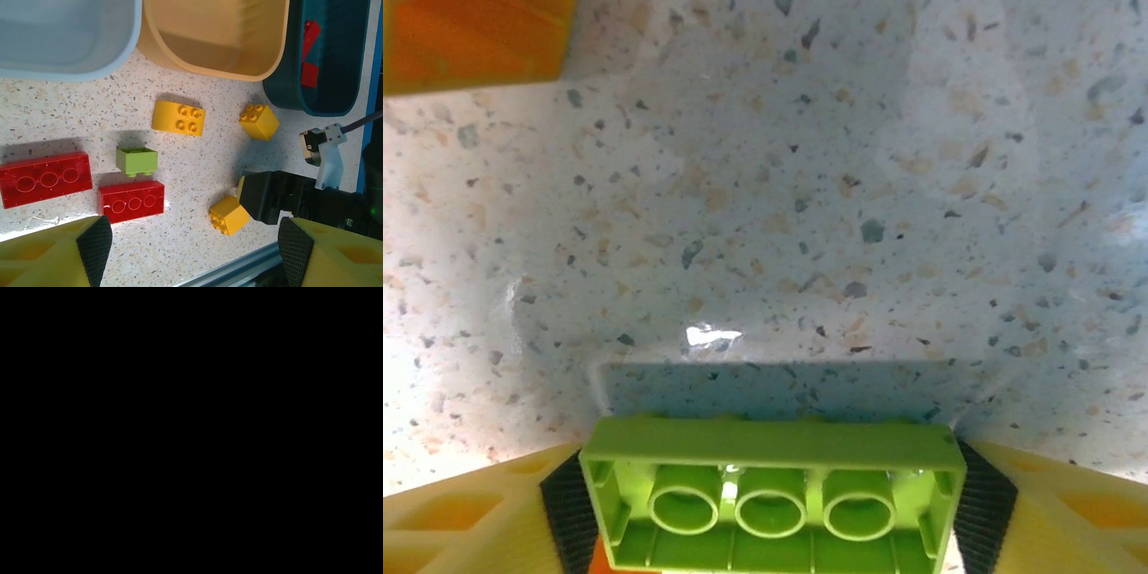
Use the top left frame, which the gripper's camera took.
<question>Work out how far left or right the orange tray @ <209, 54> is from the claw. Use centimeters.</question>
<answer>1.6 centimetres right</answer>
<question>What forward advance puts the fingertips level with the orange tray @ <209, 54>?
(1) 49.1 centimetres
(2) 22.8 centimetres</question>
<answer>(2) 22.8 centimetres</answer>
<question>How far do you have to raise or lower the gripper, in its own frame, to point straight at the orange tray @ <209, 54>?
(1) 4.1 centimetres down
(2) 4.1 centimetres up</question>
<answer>(2) 4.1 centimetres up</answer>
